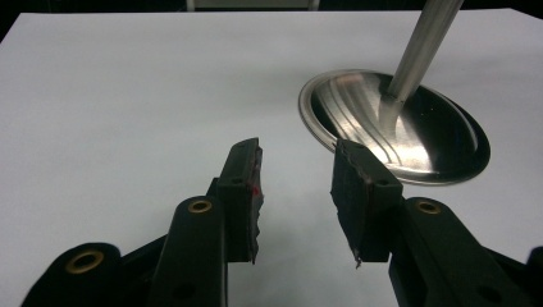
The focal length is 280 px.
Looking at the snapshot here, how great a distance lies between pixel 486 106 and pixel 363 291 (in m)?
0.229

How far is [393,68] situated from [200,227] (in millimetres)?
295

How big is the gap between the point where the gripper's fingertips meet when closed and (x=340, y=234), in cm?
5.5

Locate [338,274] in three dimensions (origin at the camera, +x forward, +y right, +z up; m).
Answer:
(0.127, 0.031, -0.055)

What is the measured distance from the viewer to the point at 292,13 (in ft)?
1.294

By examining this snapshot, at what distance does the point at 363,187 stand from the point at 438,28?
153 millimetres

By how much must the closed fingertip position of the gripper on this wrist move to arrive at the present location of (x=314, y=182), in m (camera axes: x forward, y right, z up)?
(0.054, 0.016, -0.015)

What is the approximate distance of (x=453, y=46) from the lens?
0.363 m

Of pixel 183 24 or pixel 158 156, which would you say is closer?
pixel 158 156

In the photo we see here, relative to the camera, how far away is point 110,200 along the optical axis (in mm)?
143

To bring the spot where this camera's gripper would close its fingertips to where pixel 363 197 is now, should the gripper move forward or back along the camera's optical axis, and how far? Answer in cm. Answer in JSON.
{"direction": "back", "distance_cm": 3.5}

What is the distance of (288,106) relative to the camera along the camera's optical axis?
22.2 cm

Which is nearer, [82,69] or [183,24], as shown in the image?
[82,69]

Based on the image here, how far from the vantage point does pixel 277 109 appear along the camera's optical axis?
0.218 m

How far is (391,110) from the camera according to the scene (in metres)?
0.213

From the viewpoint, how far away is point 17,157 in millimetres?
156

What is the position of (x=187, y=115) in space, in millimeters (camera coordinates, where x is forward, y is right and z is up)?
(201, -61, 28)

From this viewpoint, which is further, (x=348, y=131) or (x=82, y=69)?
(x=82, y=69)

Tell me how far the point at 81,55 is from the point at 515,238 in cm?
34.7

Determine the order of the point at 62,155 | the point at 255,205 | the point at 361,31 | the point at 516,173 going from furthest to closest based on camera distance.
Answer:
the point at 361,31
the point at 516,173
the point at 62,155
the point at 255,205

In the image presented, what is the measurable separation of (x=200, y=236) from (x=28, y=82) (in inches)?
9.31

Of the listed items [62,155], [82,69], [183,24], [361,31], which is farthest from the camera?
[361,31]

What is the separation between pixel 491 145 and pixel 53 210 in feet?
0.943

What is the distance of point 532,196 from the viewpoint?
17.5 cm

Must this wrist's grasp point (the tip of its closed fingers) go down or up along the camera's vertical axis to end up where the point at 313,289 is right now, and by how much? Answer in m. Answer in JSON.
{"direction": "down", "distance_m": 0.057}

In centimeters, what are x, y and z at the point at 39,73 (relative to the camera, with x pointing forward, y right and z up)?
(22.1, -18.6, 6.4)

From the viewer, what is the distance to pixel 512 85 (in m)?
0.294
